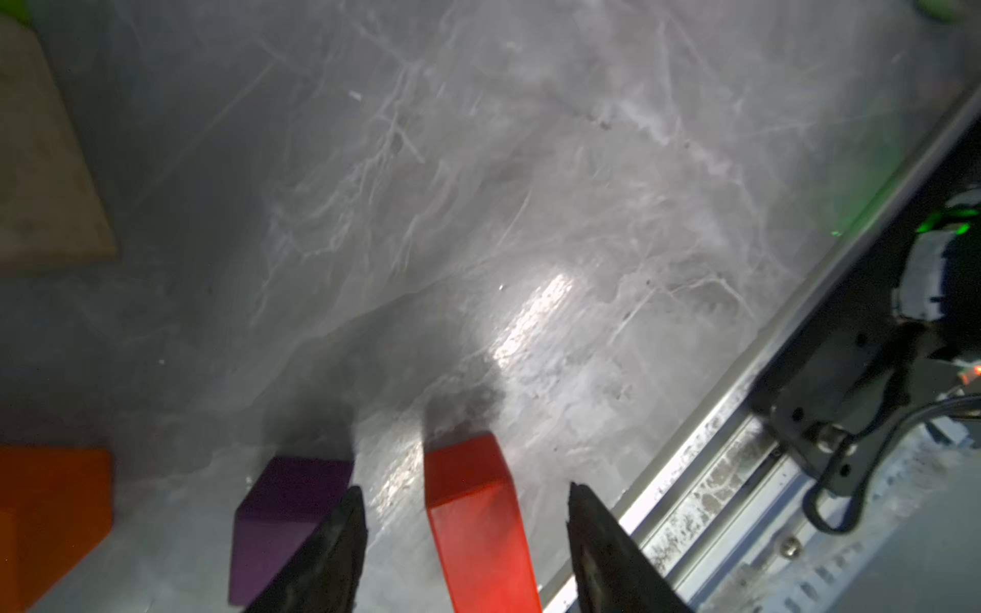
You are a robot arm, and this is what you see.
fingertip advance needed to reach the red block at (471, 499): 9 mm
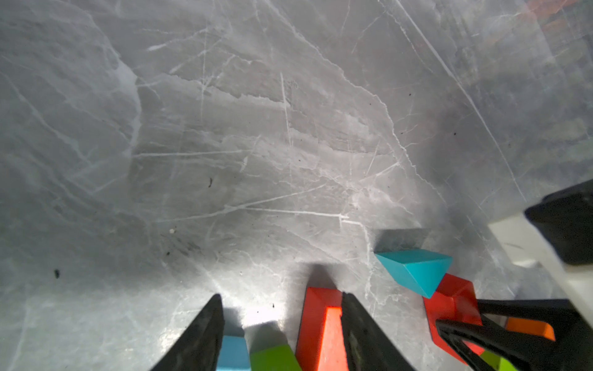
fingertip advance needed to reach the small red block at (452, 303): 49 mm
